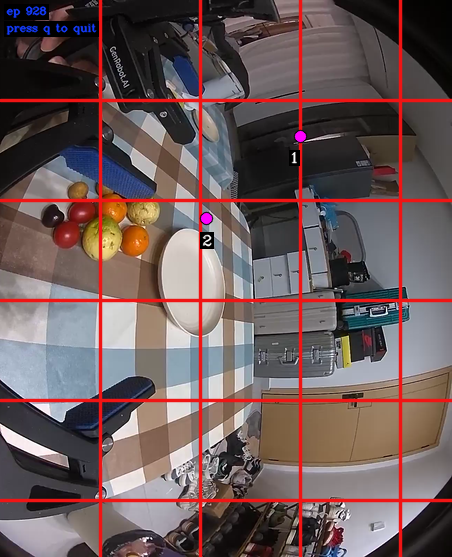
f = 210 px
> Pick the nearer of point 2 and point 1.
point 2
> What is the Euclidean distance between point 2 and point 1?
Best guess: 7.6 ft.
